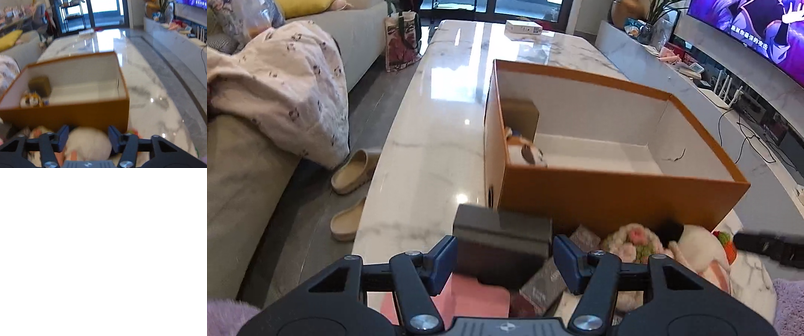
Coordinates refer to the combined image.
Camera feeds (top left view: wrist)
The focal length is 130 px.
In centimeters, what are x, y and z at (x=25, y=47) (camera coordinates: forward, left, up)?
(121.4, 84.8, 42.8)

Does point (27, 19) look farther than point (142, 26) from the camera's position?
No

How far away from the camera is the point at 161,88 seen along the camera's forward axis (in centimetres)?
39.0

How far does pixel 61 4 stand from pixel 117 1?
1227mm

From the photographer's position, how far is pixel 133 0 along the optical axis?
2.268 m

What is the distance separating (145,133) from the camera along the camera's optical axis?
10.61 inches

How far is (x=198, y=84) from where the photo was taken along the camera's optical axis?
3.236 ft

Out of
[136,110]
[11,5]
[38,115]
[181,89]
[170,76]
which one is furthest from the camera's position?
[11,5]

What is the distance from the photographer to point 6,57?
89.7 centimetres

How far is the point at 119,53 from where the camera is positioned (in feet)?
2.060

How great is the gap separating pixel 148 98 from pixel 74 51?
20.78 inches

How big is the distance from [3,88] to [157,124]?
0.903 m

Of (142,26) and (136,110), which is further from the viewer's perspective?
(142,26)

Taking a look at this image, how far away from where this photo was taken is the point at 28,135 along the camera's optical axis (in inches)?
8.74

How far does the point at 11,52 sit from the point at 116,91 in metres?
1.270

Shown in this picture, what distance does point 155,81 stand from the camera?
420mm

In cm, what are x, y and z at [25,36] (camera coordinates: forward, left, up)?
(140.2, 99.7, 65.2)
